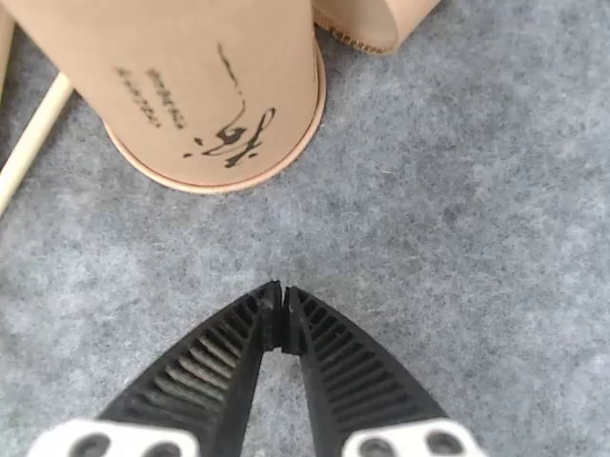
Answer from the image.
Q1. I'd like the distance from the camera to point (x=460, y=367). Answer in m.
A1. 0.137 m

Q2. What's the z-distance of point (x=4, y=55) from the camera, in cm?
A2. 13.8 cm

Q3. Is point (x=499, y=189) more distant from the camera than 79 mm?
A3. yep

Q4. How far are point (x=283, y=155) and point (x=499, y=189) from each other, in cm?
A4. 7.2 cm

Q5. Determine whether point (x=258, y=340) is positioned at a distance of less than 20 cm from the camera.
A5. yep

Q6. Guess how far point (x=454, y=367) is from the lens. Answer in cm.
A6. 13.7 cm

